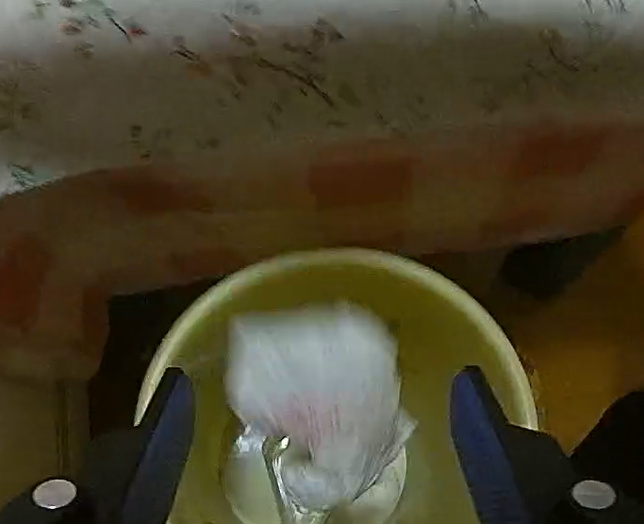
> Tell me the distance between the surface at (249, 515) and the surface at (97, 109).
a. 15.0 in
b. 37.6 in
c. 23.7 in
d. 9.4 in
a. 15.0 in
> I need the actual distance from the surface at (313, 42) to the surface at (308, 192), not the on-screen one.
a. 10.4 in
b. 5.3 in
b. 5.3 in
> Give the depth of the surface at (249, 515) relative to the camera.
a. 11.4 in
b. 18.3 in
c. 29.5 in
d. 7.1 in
b. 18.3 in
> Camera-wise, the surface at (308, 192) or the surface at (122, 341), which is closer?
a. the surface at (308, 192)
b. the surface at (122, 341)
a. the surface at (308, 192)
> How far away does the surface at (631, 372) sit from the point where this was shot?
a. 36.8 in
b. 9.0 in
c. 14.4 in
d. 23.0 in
d. 23.0 in
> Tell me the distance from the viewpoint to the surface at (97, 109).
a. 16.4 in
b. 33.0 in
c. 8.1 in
c. 8.1 in
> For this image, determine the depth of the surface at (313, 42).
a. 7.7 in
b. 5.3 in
a. 7.7 in
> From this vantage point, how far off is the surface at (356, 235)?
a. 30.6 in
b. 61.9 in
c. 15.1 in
c. 15.1 in
